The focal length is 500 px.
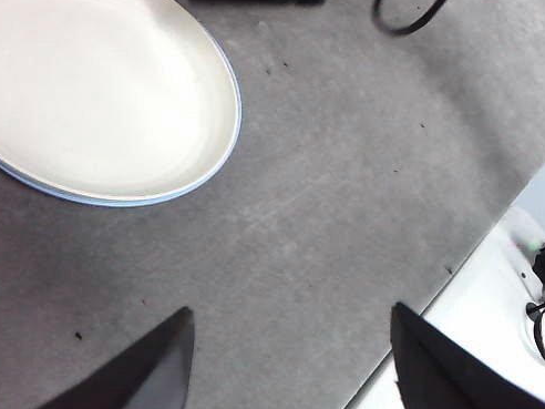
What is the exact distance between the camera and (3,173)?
33.1 centimetres

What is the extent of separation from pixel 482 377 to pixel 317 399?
0.974 feet

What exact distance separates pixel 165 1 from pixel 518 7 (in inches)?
22.90

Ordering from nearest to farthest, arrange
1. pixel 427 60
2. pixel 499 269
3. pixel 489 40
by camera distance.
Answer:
1. pixel 499 269
2. pixel 427 60
3. pixel 489 40

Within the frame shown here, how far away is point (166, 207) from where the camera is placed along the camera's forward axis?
37.1cm

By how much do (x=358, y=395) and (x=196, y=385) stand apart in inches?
4.92

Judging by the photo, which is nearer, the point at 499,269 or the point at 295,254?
the point at 295,254

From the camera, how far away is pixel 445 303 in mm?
450

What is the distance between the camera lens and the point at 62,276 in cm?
32.1

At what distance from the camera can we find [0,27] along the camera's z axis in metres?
0.359

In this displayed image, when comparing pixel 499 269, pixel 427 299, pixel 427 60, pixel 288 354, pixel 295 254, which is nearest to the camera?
pixel 288 354

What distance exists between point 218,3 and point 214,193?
197 mm

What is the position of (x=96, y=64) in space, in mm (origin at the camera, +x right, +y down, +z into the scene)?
(-132, -106, 386)

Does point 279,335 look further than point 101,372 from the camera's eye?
Yes

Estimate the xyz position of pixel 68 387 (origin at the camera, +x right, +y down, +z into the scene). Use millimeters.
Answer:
(-117, 105, 298)

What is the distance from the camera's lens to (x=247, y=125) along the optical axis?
432 millimetres

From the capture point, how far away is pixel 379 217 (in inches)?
18.01

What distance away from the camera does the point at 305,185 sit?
434mm

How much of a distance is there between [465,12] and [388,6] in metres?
0.146

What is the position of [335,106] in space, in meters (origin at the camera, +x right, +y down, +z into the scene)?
(0.061, -0.096, 0.489)

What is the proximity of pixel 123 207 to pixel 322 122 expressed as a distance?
0.683 ft

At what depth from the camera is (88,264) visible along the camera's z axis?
1.083 feet

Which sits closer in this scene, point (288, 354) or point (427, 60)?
point (288, 354)
